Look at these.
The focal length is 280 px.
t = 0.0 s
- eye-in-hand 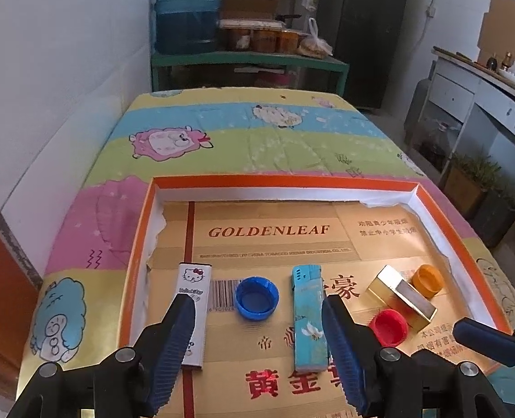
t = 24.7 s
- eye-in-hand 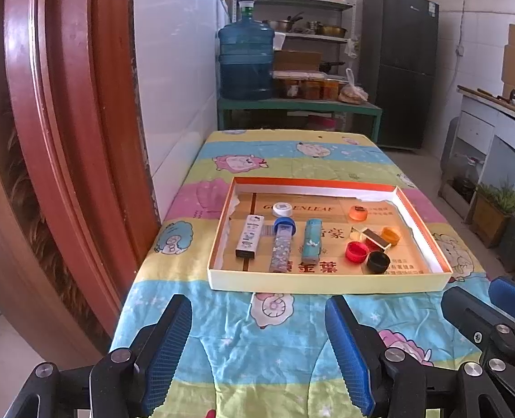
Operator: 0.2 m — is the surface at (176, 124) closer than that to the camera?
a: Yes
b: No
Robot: b
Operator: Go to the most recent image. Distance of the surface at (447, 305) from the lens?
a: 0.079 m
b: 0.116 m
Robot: b
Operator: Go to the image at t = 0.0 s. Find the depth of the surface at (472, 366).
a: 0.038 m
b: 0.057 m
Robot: b
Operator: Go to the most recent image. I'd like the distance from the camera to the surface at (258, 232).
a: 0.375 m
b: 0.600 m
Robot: a
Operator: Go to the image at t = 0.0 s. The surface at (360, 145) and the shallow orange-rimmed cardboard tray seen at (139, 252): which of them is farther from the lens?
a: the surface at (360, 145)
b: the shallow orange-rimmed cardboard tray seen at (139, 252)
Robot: a
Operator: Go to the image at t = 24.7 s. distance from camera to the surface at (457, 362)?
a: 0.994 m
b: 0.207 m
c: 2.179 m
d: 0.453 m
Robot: b
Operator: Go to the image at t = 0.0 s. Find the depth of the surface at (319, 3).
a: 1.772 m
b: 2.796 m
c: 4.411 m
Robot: a
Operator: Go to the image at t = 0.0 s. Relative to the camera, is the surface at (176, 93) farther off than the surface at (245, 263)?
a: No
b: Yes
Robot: b
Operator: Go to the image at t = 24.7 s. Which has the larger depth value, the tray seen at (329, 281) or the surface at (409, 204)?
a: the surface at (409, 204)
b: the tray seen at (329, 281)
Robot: a
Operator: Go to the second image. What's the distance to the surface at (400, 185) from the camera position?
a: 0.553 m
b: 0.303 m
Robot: a
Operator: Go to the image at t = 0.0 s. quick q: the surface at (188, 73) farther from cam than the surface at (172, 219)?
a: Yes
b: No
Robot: a
